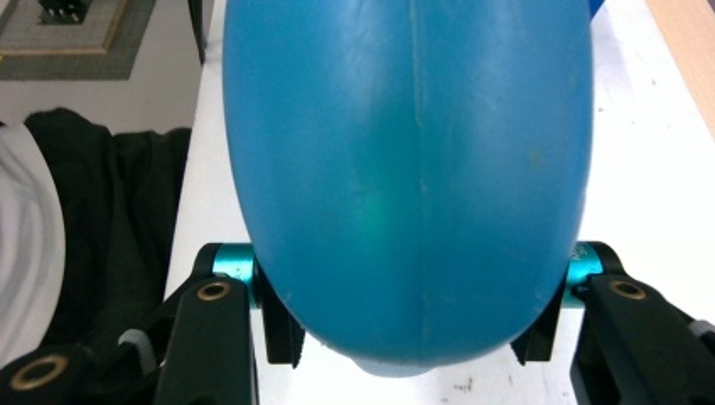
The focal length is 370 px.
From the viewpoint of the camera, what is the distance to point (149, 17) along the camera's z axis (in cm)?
142.7

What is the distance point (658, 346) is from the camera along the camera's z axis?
54 millimetres

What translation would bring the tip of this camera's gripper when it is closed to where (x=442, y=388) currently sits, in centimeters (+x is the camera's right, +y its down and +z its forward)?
(5.5, 13.2, 15.8)

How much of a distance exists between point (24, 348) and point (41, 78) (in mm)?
1483

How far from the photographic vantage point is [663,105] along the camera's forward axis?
35.8 cm

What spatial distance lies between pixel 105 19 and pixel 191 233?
1.547m

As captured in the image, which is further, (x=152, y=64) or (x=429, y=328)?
(x=152, y=64)

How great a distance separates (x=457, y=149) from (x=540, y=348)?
57 mm

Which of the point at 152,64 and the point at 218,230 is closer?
the point at 218,230

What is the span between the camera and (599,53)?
388 millimetres

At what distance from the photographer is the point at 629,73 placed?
1.234ft

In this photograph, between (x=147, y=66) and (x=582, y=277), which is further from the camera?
(x=147, y=66)

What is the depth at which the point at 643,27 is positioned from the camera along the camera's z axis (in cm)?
40.0

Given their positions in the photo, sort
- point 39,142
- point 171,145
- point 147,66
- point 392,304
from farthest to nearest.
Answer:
point 147,66, point 171,145, point 39,142, point 392,304

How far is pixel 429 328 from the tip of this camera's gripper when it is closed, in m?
0.054

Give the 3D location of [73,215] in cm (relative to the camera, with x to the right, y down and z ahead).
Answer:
(-24.8, 1.2, 31.7)

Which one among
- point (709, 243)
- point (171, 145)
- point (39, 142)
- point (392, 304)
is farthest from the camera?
point (171, 145)

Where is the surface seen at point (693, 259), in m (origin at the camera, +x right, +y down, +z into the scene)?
(0.276, 0.047, 0.298)

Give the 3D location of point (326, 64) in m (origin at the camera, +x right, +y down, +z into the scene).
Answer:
(-0.004, -0.017, 0.046)

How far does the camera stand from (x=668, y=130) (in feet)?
1.136

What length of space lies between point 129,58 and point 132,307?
4.519 feet

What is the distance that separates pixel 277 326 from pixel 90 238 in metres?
0.318

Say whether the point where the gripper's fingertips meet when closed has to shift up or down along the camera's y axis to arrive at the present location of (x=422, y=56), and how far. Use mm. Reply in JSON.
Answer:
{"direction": "up", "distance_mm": 24}

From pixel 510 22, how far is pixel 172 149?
40.9cm

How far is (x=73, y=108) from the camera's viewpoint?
1247 millimetres

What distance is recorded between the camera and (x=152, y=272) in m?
0.313

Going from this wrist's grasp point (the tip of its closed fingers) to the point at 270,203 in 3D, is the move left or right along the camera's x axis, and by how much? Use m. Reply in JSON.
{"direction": "left", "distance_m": 0.022}
